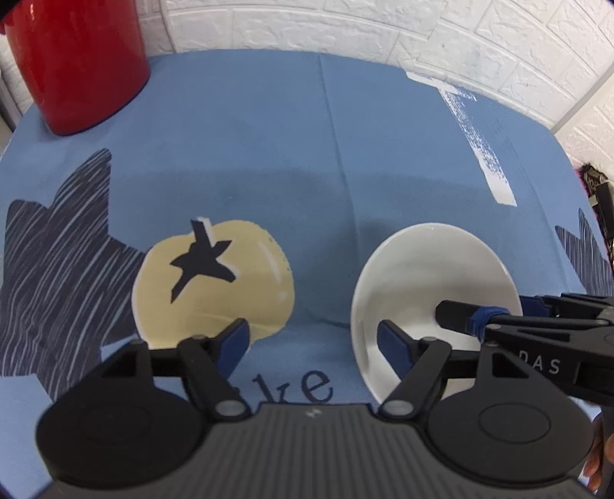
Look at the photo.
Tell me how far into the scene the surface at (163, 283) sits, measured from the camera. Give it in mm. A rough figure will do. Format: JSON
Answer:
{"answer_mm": 160}
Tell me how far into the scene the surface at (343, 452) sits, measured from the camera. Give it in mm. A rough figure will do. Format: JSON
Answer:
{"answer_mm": 46}
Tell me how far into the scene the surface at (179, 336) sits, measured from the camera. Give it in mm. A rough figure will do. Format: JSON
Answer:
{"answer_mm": 151}
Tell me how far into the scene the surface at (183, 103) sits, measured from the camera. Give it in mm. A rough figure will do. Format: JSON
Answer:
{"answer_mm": 216}
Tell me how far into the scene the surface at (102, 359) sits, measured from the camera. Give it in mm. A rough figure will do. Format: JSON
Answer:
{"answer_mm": 133}
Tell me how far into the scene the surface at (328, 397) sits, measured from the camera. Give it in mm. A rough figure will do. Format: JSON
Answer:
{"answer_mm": 154}
